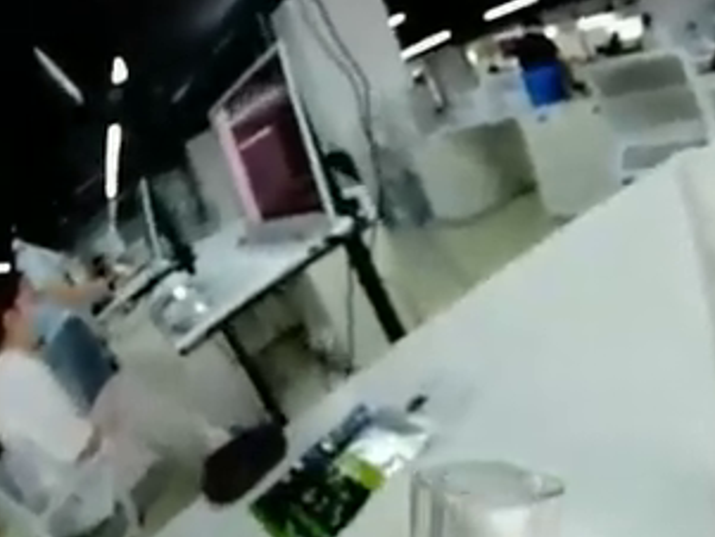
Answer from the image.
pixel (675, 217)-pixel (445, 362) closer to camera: pixel (445, 362)
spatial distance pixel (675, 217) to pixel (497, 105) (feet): 8.5
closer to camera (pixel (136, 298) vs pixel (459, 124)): pixel (136, 298)
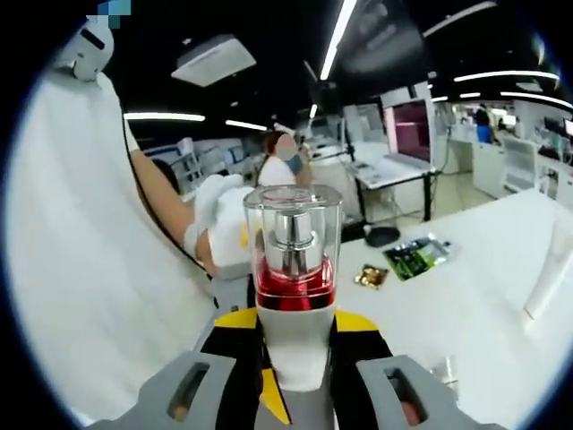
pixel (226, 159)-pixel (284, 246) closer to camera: pixel (284, 246)
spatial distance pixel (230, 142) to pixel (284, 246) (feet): 14.4
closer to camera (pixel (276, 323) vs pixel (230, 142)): pixel (276, 323)
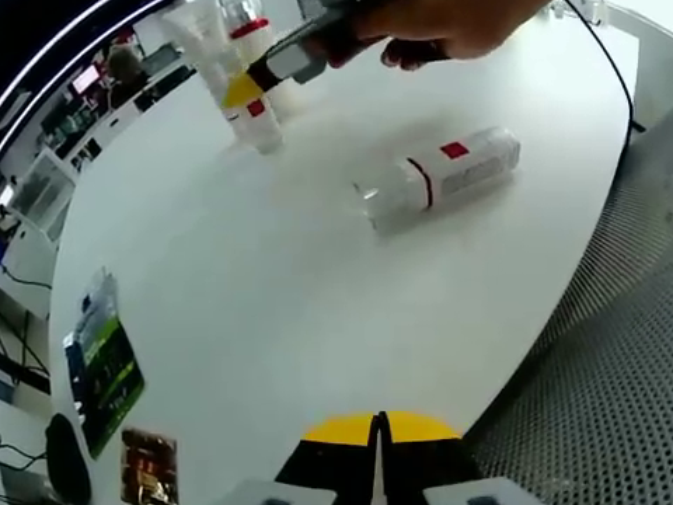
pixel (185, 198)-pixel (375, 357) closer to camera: pixel (375, 357)
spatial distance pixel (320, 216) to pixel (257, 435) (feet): 0.5
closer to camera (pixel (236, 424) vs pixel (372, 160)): pixel (236, 424)
